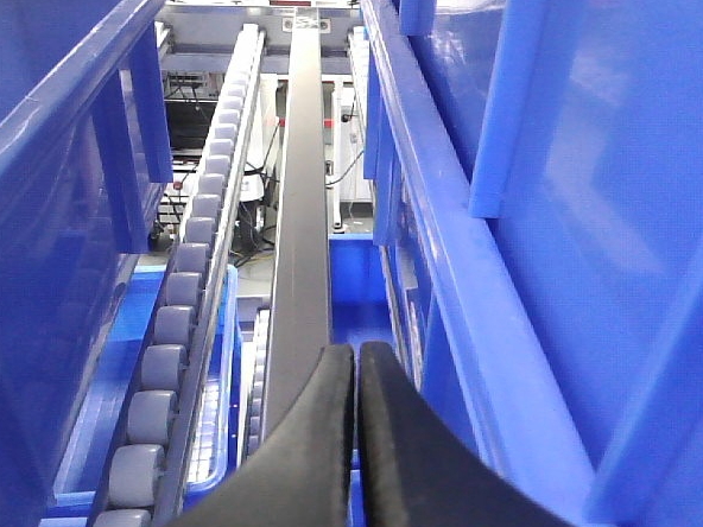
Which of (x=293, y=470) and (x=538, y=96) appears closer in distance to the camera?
(x=293, y=470)

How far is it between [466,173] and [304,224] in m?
0.226

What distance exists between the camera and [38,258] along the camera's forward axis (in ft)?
0.897

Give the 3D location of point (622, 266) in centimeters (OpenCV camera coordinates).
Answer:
(5.3, 0.1, 11.5)

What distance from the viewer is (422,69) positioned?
326 mm

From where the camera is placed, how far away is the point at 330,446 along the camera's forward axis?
0.263ft

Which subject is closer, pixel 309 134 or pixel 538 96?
pixel 538 96

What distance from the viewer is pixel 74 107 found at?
26.8 centimetres

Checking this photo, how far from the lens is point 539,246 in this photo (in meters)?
0.155

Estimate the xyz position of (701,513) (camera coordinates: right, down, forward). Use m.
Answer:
(0.054, 0.038, 0.092)

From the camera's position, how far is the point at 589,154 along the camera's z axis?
0.421 feet

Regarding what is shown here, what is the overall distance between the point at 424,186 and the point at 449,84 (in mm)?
83

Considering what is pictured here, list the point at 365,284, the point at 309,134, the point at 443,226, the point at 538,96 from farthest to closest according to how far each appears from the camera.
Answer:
1. the point at 365,284
2. the point at 309,134
3. the point at 443,226
4. the point at 538,96

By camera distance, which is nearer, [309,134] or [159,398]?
[159,398]

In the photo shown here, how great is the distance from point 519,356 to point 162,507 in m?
0.234

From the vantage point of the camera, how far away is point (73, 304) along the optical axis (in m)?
0.324

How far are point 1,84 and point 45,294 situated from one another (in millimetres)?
269

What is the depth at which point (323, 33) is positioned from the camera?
90.9 centimetres

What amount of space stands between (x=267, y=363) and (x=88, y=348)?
10.8 cm

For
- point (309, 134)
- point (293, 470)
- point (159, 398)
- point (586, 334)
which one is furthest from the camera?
point (309, 134)

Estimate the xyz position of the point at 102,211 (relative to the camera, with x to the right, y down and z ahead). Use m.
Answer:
(-0.156, -0.033, 0.369)

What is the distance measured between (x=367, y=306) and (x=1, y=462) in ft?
3.138

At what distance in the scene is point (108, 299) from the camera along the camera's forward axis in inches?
15.38
